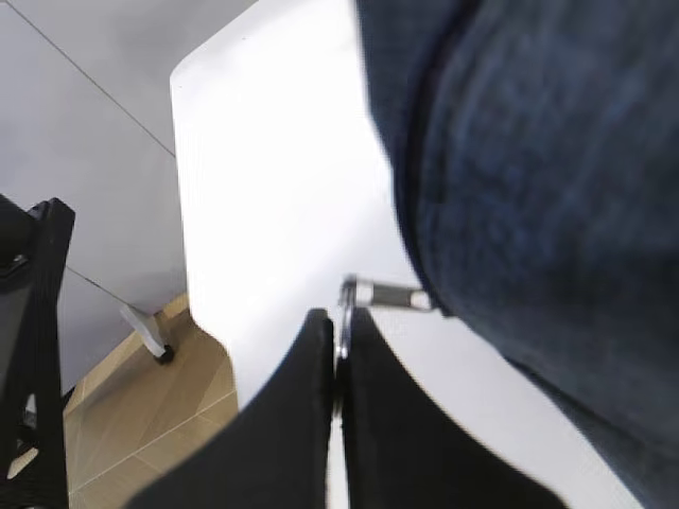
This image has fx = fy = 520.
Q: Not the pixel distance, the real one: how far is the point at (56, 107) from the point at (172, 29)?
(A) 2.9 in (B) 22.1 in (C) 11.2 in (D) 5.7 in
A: (C)
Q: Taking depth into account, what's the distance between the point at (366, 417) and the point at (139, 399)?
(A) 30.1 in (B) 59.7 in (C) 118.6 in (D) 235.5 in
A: (B)
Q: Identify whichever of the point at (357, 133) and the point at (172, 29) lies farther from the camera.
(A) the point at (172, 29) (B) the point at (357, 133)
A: (A)
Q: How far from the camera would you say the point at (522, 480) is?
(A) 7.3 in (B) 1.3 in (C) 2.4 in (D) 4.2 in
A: (C)
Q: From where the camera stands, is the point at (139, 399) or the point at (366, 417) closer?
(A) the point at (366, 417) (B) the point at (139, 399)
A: (A)
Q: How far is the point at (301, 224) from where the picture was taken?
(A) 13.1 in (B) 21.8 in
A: (A)
